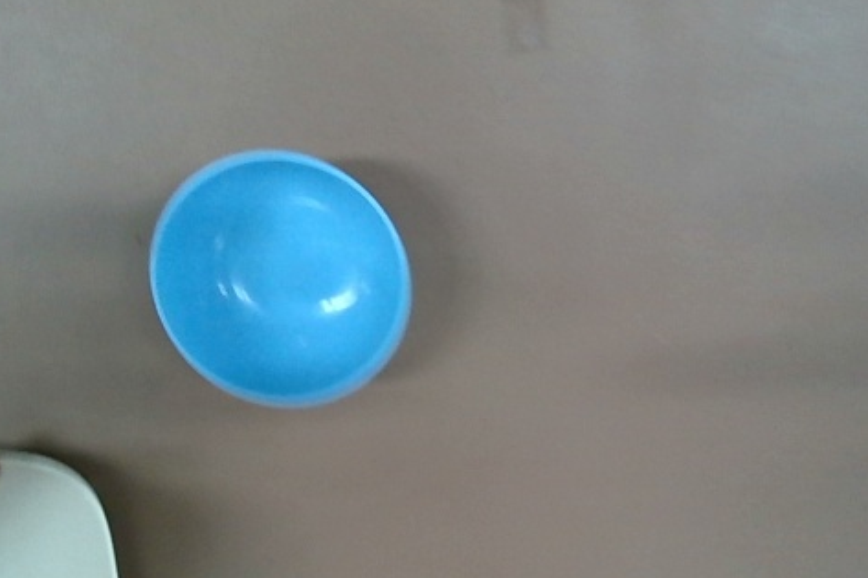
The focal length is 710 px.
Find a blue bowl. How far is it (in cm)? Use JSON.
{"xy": [279, 266], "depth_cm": 41.1}
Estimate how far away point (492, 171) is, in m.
0.408
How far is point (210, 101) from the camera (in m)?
0.396
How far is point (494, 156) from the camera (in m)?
0.406
